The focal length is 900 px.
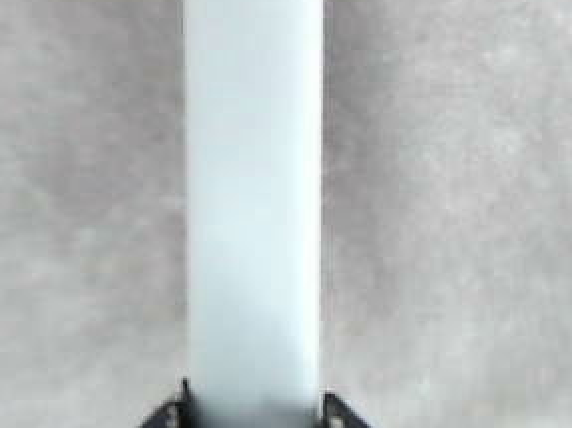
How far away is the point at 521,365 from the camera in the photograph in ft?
0.718

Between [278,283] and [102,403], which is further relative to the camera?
[102,403]

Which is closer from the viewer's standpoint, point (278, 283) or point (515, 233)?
point (278, 283)

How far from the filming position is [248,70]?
11.4 cm

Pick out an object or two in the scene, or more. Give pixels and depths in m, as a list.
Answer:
- pale handle (252, 122): 0.115 m

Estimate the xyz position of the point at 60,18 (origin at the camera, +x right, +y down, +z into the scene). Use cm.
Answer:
(-5.3, -4.6, 21.4)

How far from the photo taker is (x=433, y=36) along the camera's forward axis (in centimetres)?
22.7

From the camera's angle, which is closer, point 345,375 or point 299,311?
point 299,311

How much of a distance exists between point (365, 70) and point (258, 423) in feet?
0.409

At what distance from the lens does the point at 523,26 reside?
9.06 inches

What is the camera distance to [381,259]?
0.713 feet

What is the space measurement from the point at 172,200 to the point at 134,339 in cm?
3.4

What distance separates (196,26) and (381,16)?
118 millimetres

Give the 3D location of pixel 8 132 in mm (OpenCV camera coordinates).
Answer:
(-64, -19, 209)

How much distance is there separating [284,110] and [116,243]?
0.104 metres

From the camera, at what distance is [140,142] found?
0.212m

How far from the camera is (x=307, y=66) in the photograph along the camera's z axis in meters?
0.115

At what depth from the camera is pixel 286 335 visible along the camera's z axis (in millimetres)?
117
